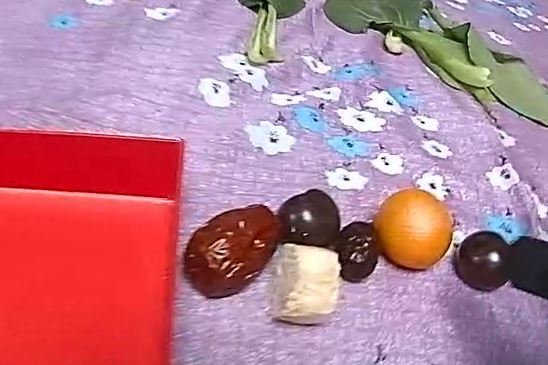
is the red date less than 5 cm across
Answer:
Yep
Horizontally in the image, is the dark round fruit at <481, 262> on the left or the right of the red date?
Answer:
right
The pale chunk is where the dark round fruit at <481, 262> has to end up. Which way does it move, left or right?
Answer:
left
